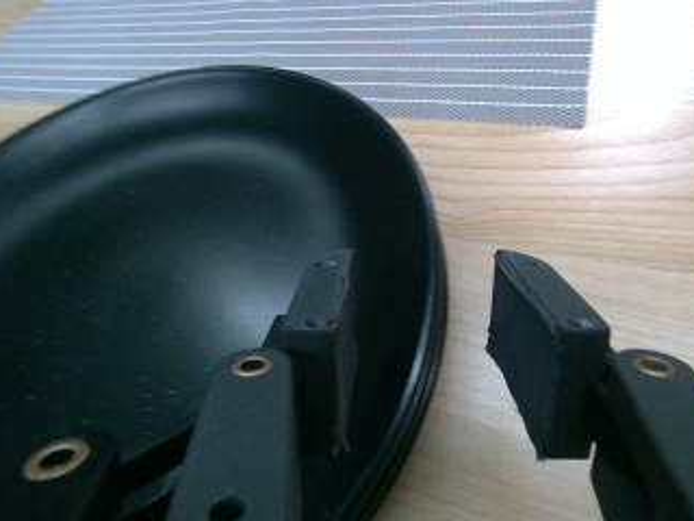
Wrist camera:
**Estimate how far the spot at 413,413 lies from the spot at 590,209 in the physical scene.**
122 mm

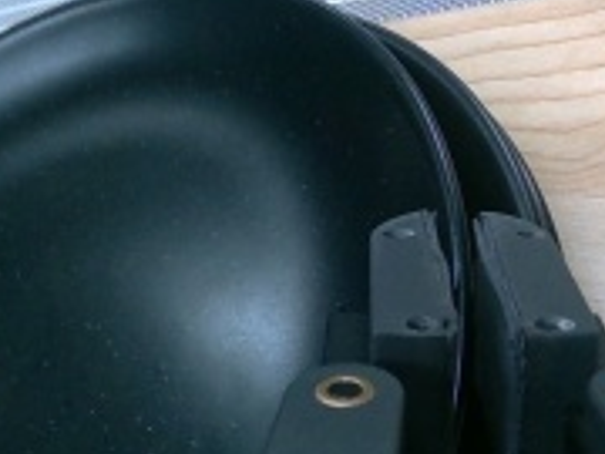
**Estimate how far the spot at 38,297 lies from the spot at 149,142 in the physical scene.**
49 mm

